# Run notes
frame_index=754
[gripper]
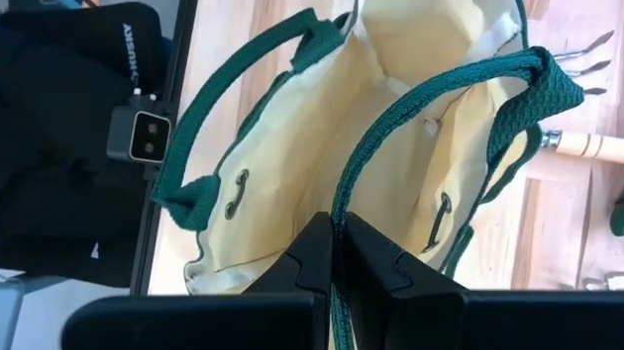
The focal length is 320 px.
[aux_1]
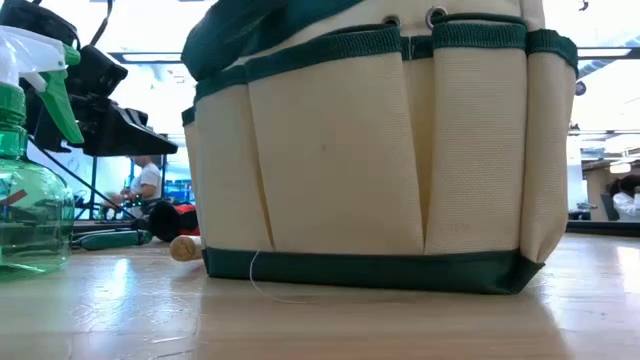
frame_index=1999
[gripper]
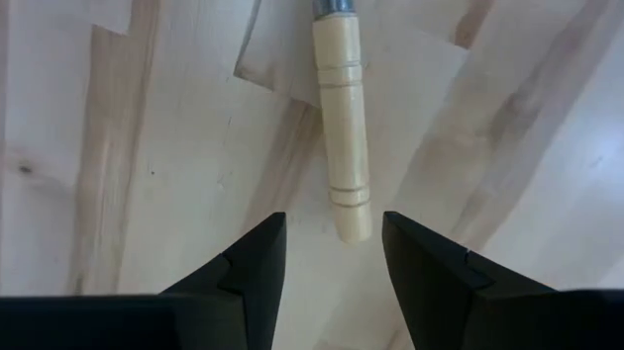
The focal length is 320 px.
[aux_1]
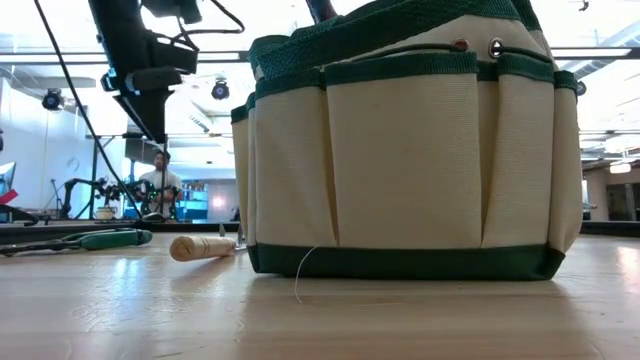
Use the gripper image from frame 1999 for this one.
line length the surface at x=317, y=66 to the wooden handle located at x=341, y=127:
2.5 centimeters
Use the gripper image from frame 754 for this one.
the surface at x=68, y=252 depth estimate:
61.0 centimeters
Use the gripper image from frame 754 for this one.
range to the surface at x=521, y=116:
10.6 centimeters
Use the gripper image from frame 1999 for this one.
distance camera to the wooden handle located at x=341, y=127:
12.7 centimeters
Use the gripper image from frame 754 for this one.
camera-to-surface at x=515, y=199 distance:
25.6 centimeters
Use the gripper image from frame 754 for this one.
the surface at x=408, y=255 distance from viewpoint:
7.3 centimeters
